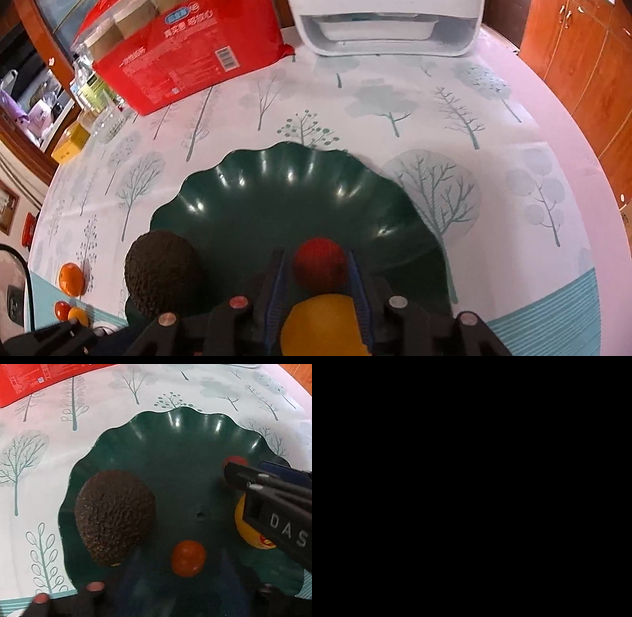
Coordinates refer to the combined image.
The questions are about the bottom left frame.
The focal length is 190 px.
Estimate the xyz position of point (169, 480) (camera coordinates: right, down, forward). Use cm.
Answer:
(1.3, -1.0, 18.6)

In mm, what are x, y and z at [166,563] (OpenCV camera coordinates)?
(8, 61, 154)

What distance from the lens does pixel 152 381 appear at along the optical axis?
27.3 cm

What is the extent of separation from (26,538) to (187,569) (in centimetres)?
16.3

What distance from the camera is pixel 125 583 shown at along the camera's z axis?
83mm

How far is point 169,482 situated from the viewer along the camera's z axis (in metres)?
0.186

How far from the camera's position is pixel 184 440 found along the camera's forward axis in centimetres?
20.3

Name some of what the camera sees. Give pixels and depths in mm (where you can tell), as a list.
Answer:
- avocado (115, 518): 122 mm
- red sticker (266, 540)
- dark green wavy plate (179, 437): 203 mm

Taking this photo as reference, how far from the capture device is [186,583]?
5.77 inches

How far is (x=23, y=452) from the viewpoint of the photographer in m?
0.208

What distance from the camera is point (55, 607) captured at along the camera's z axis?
6.6 centimetres

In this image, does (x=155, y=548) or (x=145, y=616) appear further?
(x=155, y=548)

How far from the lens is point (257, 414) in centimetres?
25.3

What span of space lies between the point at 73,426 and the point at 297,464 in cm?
31.1

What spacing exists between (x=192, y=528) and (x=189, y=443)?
0.092 m

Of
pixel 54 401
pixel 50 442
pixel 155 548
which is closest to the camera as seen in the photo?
pixel 155 548

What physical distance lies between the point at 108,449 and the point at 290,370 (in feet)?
6.858

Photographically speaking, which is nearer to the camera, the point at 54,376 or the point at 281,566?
the point at 281,566
